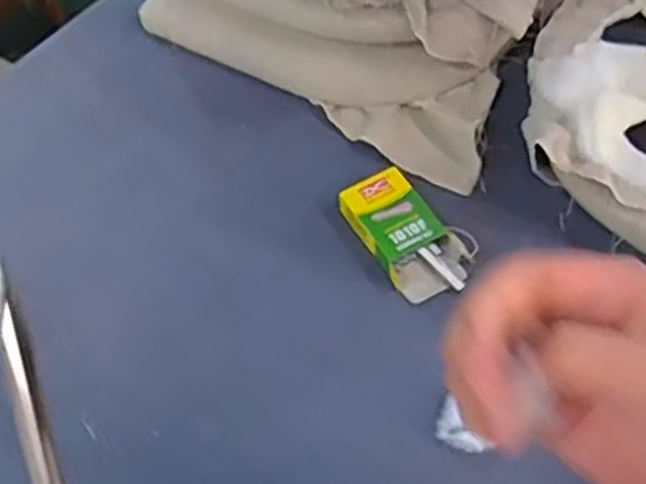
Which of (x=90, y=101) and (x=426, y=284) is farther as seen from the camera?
(x=90, y=101)

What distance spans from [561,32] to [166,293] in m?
0.570

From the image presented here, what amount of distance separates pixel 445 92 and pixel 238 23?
288 millimetres

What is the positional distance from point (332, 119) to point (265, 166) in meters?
0.117

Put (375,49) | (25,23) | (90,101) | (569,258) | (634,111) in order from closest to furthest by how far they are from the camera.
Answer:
(569,258)
(634,111)
(375,49)
(90,101)
(25,23)

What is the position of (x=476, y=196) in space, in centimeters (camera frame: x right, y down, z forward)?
(18.1, -5.3, 96.5)

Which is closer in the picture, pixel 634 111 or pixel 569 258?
pixel 569 258

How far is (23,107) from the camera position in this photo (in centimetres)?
113.7

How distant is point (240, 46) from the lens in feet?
3.634

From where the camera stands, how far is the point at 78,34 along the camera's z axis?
1180 millimetres

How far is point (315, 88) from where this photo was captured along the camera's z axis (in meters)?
1.100

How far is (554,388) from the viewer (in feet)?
0.941

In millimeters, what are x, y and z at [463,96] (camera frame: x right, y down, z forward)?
(179, -185, 1044)

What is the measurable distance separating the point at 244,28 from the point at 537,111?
1.304 ft

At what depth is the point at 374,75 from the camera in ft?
3.390

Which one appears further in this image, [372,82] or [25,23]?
[25,23]

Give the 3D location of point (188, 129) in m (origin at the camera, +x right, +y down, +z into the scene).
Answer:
(-0.171, -0.143, 1.039)

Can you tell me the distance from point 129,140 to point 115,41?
20.2cm

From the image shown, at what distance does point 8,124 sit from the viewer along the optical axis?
1.123m

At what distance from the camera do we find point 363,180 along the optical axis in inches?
37.22

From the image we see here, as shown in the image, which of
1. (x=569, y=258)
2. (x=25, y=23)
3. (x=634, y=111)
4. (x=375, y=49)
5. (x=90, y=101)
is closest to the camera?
(x=569, y=258)

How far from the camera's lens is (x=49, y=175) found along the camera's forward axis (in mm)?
1041

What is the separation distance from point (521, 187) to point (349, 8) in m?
0.290
